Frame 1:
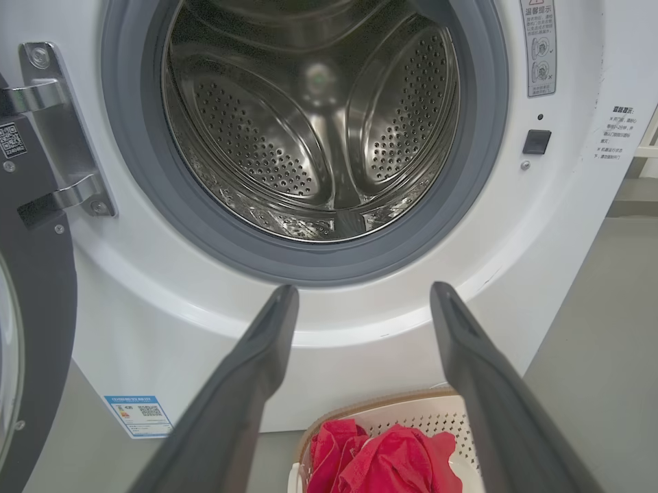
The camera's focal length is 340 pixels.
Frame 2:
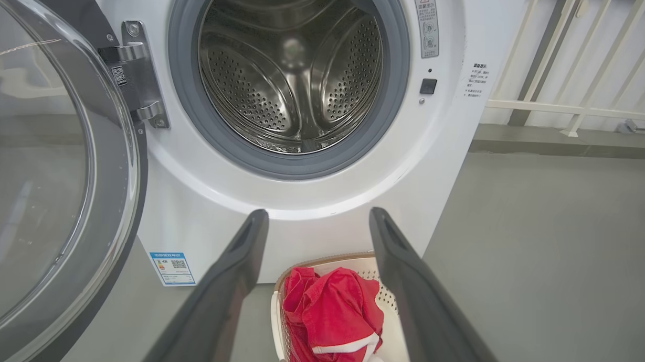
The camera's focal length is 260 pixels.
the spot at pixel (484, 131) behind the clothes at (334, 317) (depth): 1.117m
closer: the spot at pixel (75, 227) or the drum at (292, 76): The spot at pixel (75, 227)
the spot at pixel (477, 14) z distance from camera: 0.353m
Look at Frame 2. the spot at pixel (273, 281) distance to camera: 0.612m
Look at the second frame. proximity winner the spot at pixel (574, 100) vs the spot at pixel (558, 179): The spot at pixel (558, 179)
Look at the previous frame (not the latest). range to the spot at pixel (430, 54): 0.552m
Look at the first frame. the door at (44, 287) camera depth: 0.288m
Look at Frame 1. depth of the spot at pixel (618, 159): 0.300m
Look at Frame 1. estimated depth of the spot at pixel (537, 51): 0.272m
